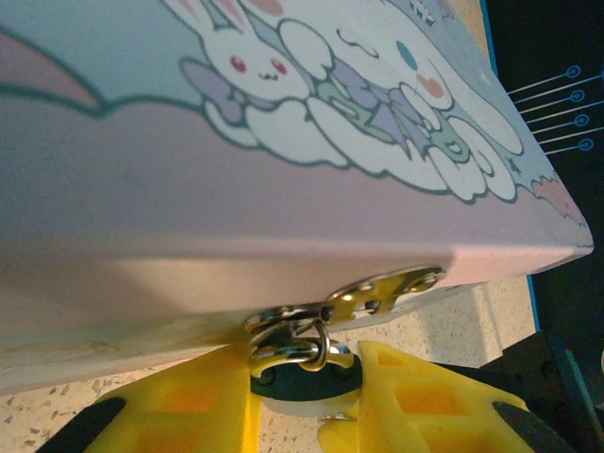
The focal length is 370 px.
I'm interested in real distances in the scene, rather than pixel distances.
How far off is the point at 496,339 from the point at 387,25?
420mm

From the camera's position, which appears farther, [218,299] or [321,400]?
[321,400]

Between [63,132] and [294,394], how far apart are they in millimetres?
65

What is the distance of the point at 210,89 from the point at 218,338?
5.5 centimetres

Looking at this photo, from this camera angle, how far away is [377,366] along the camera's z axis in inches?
2.96

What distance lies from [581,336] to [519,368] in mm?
530

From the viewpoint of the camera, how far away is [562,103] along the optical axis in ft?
1.811

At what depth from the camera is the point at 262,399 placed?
0.078 metres

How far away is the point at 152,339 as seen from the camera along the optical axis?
0.069 m

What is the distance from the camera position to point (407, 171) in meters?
0.064

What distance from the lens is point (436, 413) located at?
65mm

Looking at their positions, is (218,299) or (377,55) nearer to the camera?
(218,299)

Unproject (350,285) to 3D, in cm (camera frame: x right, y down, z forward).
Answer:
(0.8, 1.0, 6.2)

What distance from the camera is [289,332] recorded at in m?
0.073

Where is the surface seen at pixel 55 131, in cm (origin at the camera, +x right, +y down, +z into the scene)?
(-2.3, -0.9, 3.4)

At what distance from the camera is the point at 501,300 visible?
44.0cm

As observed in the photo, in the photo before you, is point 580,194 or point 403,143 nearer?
point 403,143

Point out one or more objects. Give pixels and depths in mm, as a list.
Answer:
- tin (283, 179): 47 mm
- padlock (294, 379): 78 mm
